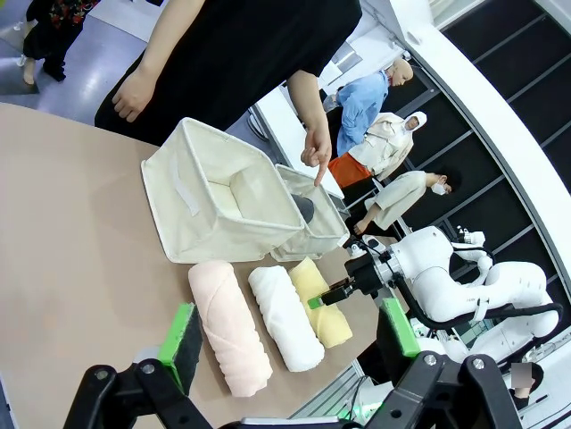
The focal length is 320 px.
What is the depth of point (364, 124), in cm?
198.4
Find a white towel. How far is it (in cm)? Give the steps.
Position in the image: (288, 325)
Edges: (261, 267), (310, 369)
Size in the image = √((310 - 261)² + (369 - 267)²) = 113 px
Physical size ≈ 21.3 cm
Distance = focal length × physical size / size in the image = 320 × 21.3 / 113 = 60.3 cm
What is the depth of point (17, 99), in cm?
106.1
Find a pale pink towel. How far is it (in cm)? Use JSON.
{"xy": [225, 313], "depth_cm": 46.0}
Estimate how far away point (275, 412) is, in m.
0.485
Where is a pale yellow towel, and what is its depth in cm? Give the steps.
Position in the image: (330, 325)
Edges: (299, 263), (339, 344)
Size in the image = √((339 - 299)² + (344 - 263)²) = 90 px
Physical size ≈ 20.9 cm
Distance = focal length × physical size / size in the image = 320 × 20.9 / 90 = 74.3 cm
